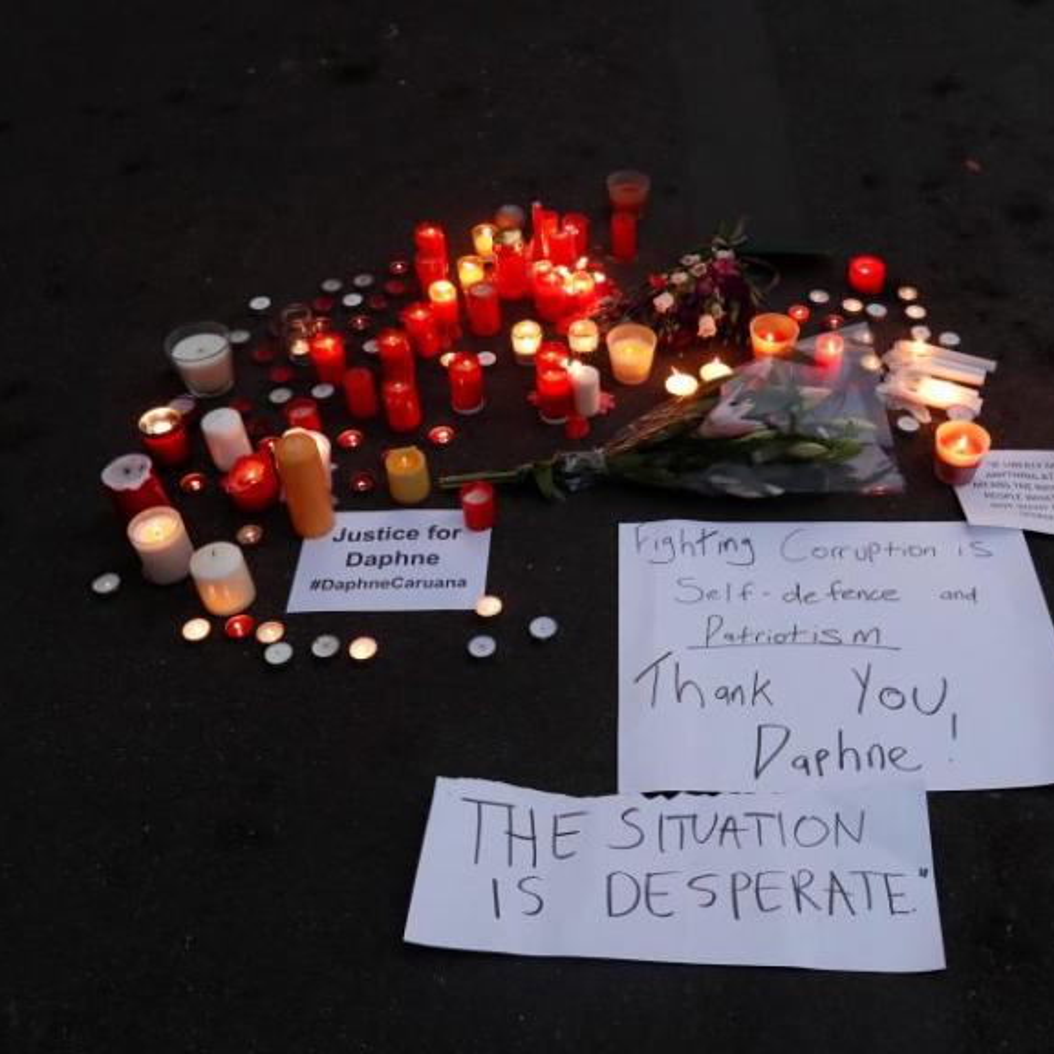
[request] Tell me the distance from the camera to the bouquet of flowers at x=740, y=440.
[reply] 6.0 ft
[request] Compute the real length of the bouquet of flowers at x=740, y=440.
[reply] 2.2 ft
